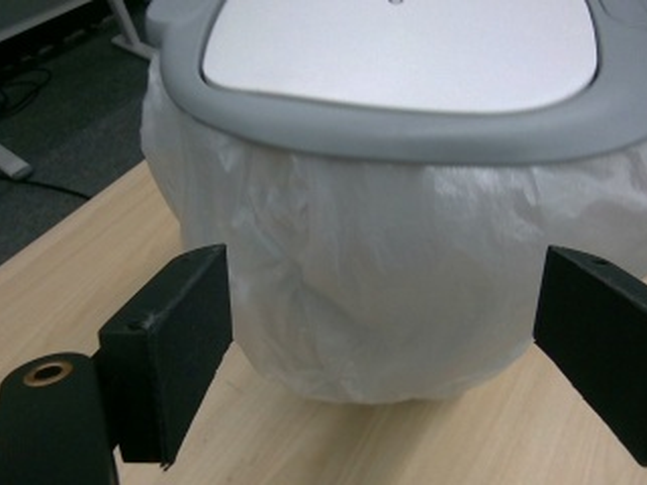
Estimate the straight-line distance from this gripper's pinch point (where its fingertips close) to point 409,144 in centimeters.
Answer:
4.9

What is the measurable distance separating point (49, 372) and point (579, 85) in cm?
16.5

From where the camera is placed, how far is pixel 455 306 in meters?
0.167

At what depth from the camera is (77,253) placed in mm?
446

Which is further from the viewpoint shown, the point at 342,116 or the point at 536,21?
the point at 536,21

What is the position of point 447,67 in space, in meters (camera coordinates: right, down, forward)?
(0.044, -0.062, 0.153)

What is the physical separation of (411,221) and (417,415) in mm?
222

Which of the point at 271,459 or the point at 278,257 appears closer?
the point at 278,257

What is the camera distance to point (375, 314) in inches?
7.02

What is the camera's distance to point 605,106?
138 millimetres

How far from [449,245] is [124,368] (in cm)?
11.2

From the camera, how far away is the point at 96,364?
67 mm

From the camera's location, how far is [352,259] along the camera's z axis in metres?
0.162

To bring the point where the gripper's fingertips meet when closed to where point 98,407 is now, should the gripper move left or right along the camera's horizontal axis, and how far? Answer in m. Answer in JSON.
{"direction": "left", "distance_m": 0.044}

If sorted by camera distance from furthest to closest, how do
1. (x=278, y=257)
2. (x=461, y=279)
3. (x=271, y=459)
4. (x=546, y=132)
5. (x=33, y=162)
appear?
(x=33, y=162) > (x=271, y=459) > (x=278, y=257) > (x=461, y=279) > (x=546, y=132)

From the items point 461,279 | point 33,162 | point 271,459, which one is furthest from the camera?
point 33,162

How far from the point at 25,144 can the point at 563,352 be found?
202.3 cm

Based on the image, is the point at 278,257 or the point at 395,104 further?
the point at 278,257

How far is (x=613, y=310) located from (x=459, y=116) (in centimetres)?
8.4

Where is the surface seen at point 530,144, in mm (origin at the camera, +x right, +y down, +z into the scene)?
(66, -31, 135)

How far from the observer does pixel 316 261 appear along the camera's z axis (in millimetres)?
169

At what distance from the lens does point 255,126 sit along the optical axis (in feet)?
0.490

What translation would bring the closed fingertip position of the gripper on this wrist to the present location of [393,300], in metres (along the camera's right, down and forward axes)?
(0.012, 0.015, 0.056)

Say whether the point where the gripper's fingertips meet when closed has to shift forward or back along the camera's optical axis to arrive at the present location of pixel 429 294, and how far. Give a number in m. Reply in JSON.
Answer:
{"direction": "forward", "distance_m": 0.051}

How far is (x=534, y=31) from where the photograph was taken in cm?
16.3

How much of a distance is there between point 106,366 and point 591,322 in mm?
85

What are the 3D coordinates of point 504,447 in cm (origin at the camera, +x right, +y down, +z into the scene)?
(12.8, 14.5, 30.2)
